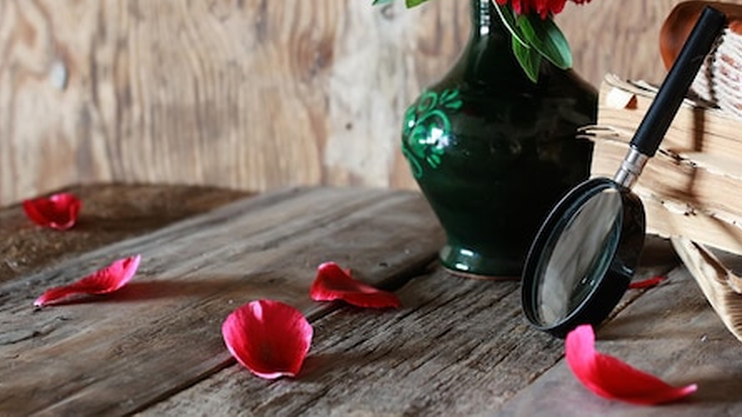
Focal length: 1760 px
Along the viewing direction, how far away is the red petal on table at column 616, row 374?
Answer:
79.0 cm
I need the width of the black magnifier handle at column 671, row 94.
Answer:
1.2 cm
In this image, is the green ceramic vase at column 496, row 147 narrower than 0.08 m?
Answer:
No
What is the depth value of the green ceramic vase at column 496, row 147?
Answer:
94.8 cm
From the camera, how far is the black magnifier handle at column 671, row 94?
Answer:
85.4 cm
